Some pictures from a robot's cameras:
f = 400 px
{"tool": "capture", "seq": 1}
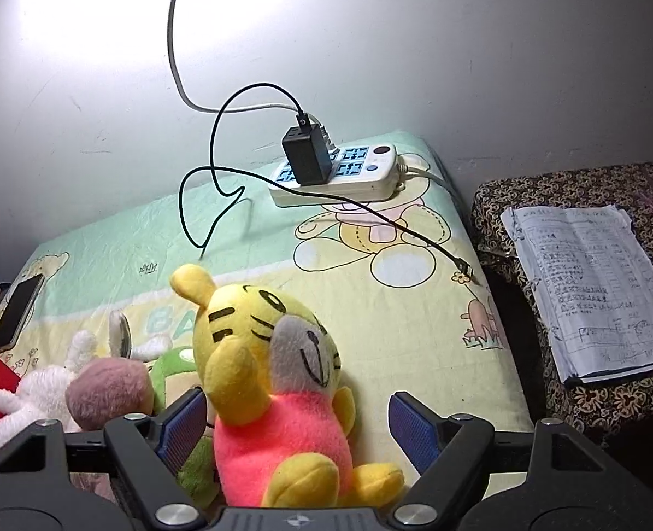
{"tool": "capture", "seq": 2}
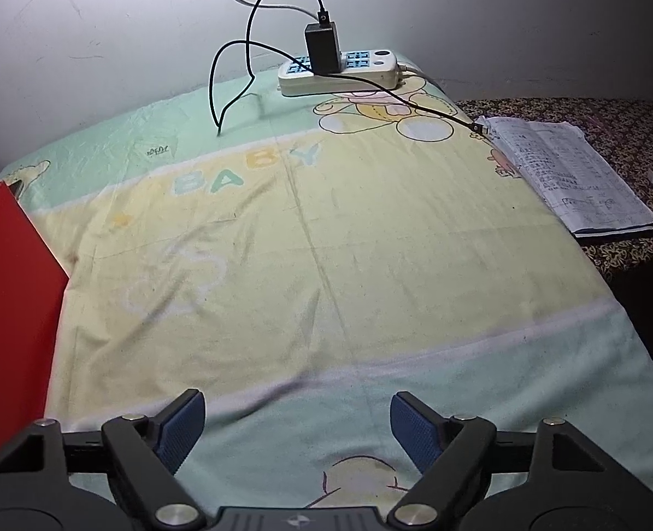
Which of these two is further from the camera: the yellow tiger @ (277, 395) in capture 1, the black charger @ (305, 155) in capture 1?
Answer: I'd go with the black charger.
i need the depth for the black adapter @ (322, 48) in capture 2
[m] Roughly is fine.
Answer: Maybe 0.48 m.
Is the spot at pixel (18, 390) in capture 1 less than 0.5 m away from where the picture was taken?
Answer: Yes
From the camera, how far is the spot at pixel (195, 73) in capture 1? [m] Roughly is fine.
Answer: Roughly 0.54 m from the viewpoint.
